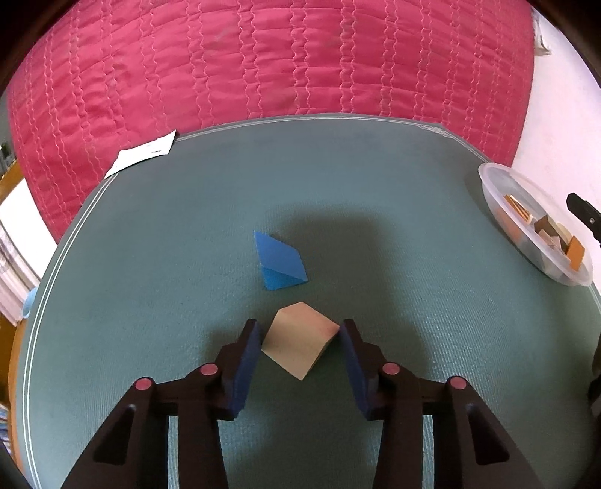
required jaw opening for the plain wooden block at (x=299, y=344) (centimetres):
3.0
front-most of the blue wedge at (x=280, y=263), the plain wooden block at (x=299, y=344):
plain wooden block
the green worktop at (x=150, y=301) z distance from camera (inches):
5.5
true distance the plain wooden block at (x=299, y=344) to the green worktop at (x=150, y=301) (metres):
0.112
